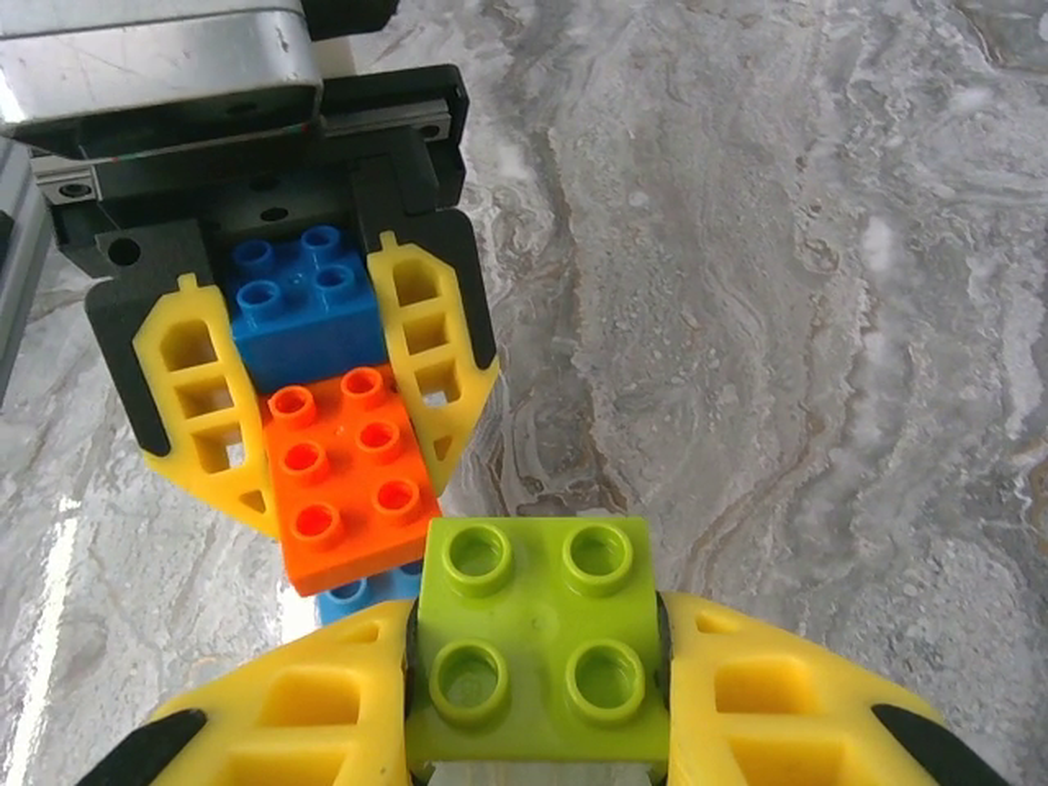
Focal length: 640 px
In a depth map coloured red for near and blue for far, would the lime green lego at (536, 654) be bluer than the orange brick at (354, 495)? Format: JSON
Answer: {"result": "no"}
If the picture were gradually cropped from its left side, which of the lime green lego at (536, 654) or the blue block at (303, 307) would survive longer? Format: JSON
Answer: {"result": "the lime green lego"}
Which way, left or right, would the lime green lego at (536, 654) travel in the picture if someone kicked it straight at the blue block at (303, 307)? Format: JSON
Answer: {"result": "left"}
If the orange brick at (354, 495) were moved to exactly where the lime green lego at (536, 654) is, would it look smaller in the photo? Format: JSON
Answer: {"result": "no"}
